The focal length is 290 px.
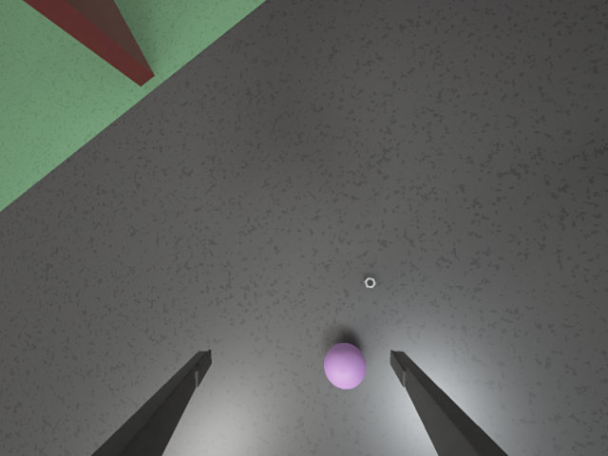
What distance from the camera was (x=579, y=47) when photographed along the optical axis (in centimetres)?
27.7

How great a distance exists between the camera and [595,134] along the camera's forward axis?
0.267 metres

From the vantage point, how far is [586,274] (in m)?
0.258

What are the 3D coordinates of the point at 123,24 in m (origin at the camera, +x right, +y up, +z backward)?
(-0.738, 0.831, -1.193)

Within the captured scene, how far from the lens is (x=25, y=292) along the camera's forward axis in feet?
1.327

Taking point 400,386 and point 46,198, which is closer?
point 400,386

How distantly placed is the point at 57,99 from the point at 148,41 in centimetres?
50.1

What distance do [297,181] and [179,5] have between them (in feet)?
4.317

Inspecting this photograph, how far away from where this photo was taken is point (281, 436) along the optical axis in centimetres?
30.6

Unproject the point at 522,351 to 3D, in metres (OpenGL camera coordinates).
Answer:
(0.197, -0.112, -0.264)

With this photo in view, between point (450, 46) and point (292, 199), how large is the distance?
230 mm

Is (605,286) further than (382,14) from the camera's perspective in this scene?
No

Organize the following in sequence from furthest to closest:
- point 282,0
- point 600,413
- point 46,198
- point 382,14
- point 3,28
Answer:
1. point 3,28
2. point 46,198
3. point 282,0
4. point 382,14
5. point 600,413

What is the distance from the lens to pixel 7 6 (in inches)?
56.49

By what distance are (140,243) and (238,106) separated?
0.691 ft

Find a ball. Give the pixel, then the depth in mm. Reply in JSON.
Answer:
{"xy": [345, 366], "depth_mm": 260}

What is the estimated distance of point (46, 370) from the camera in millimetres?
383

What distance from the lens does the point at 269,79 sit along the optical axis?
1.146 feet
